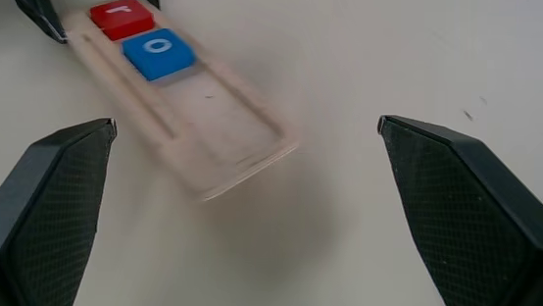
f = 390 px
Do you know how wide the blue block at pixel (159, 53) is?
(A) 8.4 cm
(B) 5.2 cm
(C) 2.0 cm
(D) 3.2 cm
D
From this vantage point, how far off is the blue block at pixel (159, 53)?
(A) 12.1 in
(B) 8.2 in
B
